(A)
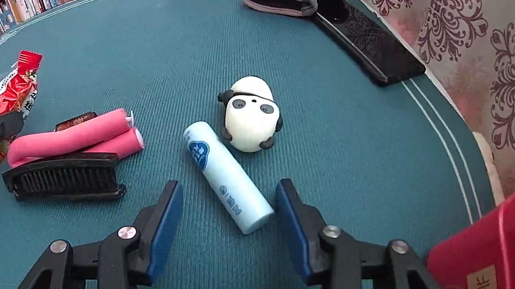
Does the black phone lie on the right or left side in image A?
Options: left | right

right

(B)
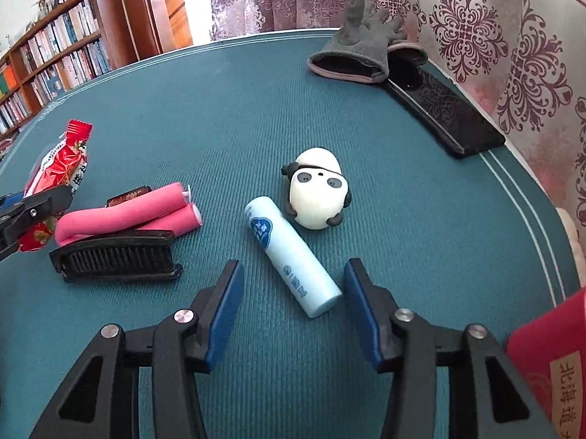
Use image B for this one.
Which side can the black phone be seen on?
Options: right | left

right

